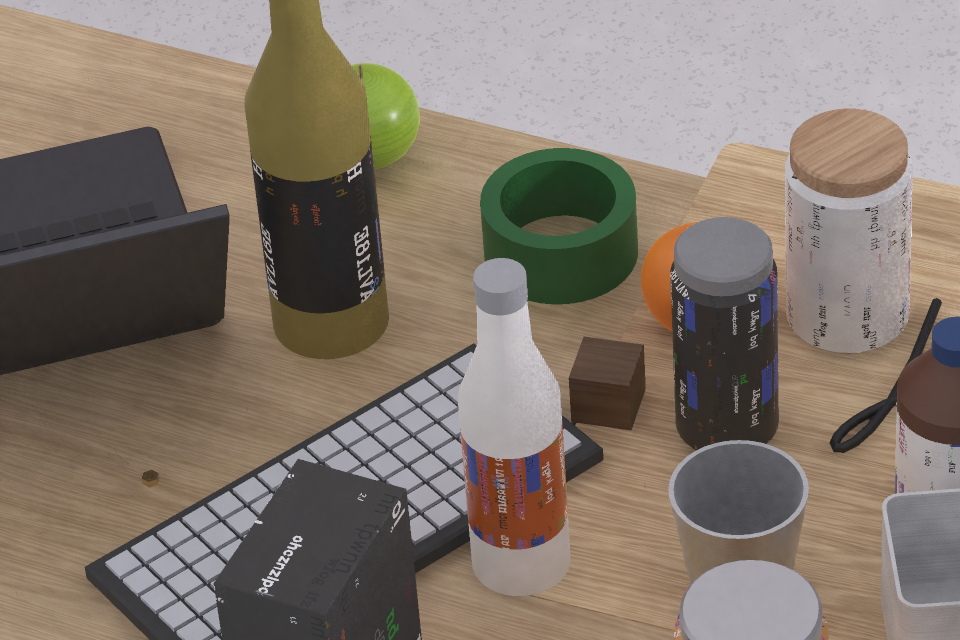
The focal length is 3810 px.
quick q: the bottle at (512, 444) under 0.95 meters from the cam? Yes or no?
No
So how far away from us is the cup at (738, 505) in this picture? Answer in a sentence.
In camera coordinates, the cup at (738, 505) has a depth of 2.28 meters.
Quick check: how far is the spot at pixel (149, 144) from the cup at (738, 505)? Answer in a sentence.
The Euclidean distance from the spot at pixel (149, 144) to the cup at (738, 505) measures 0.56 meters.
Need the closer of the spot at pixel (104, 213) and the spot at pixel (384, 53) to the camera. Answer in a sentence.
Depth-wise, of the spot at pixel (104, 213) and the spot at pixel (384, 53), the nearer is the spot at pixel (104, 213).
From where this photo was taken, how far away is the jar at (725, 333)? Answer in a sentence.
The estimated depth of the jar at (725, 333) from the camera is 2.29 meters.
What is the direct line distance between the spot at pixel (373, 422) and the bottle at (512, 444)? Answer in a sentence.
The distance from the spot at pixel (373, 422) to the bottle at (512, 444) is 0.20 meters.
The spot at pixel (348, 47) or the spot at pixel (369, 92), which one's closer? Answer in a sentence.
Comparing the spot at pixel (369, 92) and the spot at pixel (348, 47), the smaller distance from the camera belongs to the spot at pixel (369, 92).
